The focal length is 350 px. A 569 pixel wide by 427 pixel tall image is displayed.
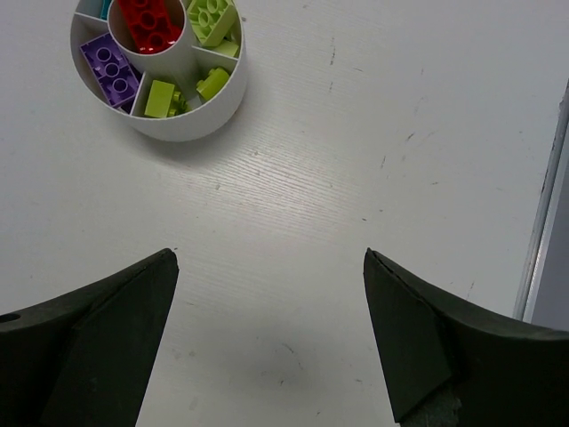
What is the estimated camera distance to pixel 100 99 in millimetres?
302

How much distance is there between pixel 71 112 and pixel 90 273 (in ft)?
0.590

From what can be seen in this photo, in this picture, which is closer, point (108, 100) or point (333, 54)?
point (108, 100)

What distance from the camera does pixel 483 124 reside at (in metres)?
0.403

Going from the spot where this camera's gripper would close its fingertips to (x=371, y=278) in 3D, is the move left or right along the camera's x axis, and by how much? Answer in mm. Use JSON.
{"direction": "right", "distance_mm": 41}

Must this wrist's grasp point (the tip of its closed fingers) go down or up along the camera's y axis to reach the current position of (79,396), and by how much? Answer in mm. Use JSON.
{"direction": "down", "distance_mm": 24}

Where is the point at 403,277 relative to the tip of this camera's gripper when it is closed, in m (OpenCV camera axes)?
(0.044, 0.002, -0.039)

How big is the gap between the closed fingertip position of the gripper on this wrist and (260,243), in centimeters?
23.3

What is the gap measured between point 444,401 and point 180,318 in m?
0.337

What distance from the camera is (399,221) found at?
39.0 centimetres

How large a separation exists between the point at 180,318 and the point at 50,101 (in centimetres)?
28.0

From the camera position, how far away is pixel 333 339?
1.238ft

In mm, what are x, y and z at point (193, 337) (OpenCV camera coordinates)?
(-98, 127, 371)

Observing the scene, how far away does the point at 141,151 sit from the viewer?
0.384 meters

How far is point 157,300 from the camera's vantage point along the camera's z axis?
0.419ft

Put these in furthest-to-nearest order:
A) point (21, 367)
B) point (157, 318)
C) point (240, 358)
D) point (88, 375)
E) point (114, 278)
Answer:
point (240, 358)
point (157, 318)
point (114, 278)
point (88, 375)
point (21, 367)

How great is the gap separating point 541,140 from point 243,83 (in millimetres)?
352

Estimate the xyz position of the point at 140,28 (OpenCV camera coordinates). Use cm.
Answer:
(-11.7, -15.5, 28.0)

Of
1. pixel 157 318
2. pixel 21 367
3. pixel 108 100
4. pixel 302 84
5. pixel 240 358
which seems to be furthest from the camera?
pixel 302 84

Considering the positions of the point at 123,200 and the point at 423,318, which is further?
the point at 123,200

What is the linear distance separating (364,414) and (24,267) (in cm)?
39.9

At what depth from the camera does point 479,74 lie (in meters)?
0.408

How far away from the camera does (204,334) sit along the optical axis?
37.2 cm

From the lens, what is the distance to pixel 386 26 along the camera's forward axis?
40.7 cm

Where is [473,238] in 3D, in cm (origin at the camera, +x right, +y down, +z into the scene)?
(21.4, 2.3, 39.2)

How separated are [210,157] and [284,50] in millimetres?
151

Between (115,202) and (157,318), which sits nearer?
(157,318)
